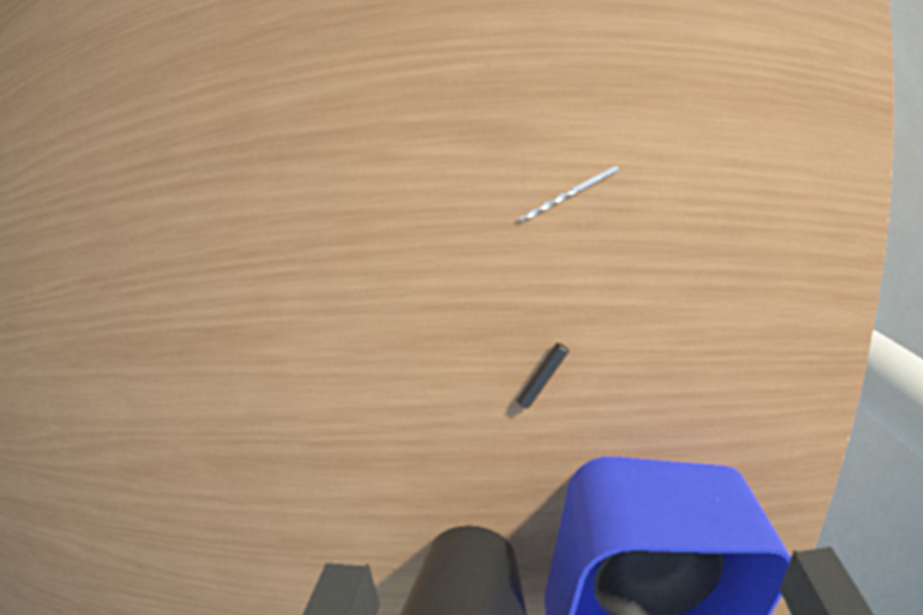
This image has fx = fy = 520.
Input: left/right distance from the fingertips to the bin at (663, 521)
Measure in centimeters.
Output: Roughly 5.3 centimeters to the right for the bin at (663, 521).
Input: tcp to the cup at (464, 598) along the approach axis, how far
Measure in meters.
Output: Still 0.101 meters.
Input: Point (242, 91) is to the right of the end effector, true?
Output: No.
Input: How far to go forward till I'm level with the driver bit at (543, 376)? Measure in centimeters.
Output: About 16.7 centimeters, forward only.
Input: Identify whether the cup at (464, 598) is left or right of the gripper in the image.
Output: Should be left.
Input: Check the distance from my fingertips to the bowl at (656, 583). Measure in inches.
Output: 10.0 inches in a straight line.
